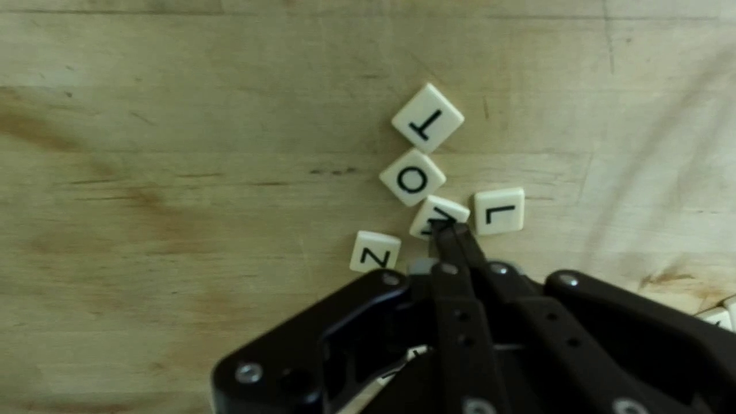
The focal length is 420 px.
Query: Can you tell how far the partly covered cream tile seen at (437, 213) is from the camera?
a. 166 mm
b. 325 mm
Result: a
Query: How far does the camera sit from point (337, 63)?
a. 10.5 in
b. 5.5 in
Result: b
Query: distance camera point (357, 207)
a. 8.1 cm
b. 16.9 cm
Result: b
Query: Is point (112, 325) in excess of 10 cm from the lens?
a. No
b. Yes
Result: b
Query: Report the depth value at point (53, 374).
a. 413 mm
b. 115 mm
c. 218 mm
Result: c
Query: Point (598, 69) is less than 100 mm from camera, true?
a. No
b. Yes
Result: a
